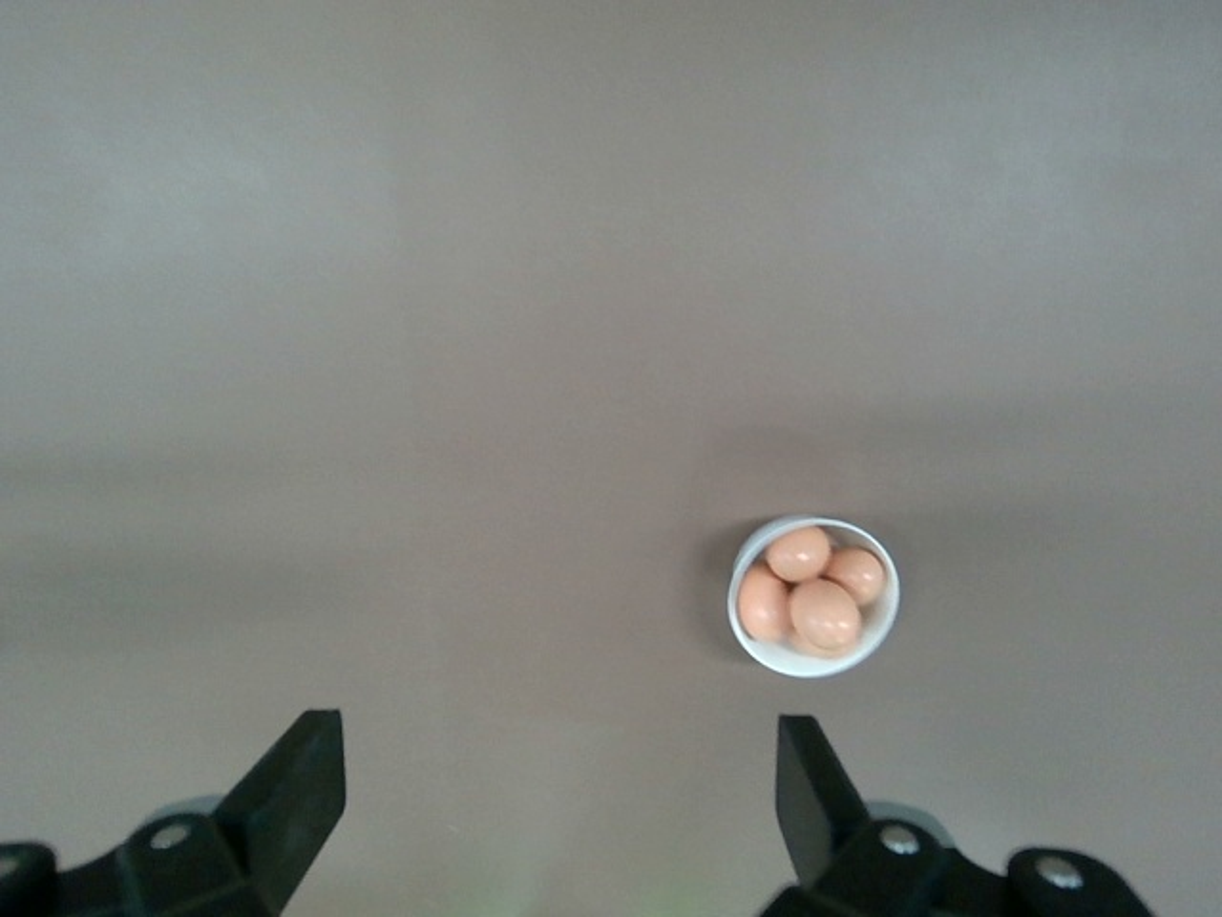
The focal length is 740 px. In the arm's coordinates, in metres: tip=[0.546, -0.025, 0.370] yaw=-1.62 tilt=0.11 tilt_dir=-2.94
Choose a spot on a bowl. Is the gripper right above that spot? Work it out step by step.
Bowl: at (881, 612)
Where the gripper would land: (580, 430)
Gap right in the image ≈ 0.214 m
Gap up in the image ≈ -0.132 m
Image right, in the arm's axes = (cos(yaw), sin(yaw)) = (cos(-1.62), sin(-1.62)) = (-0.049, -0.999)
Image up, in the arm's axes = (-sin(yaw), cos(yaw)) = (0.999, -0.049)
Move = gap right × image right + gap up × image up = 0.214 × (-0.049, -0.999) + (-0.132) × (0.999, -0.049) = (-0.142, -0.207) m
Goal = tip + move = (0.546, -0.025) + (-0.142, -0.207) = (0.404, -0.232) m
Length of the move = √((-0.142)² + (-0.207)²) = 0.251 m
Lined up (within 0.02 m)? 0.251 ≥ 0.02, so no
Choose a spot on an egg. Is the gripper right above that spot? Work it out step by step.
Egg: at (799, 554)
Where the gripper would land: (580, 430)
Gap right in the image ≈ 0.149 m
Gap up in the image ≈ -0.083 m
Image right, in the arm's axes = (cos(yaw), sin(yaw)) = (cos(-1.62), sin(-1.62)) = (-0.049, -0.999)
Image up, in the arm's axes = (-sin(yaw), cos(yaw)) = (0.999, -0.049)
Move = gap right × image right + gap up × image up = 0.149 × (-0.049, -0.999) + (-0.083) × (0.999, -0.049) = (-0.090, -0.145) m
Goal = tip + move = (0.546, -0.025) + (-0.090, -0.145) = (0.456, -0.170) m
Length of the move = √((-0.090)² + (-0.145)²) = 0.171 m
Lined up (within 0.02 m)? 0.171 ≥ 0.02, so no
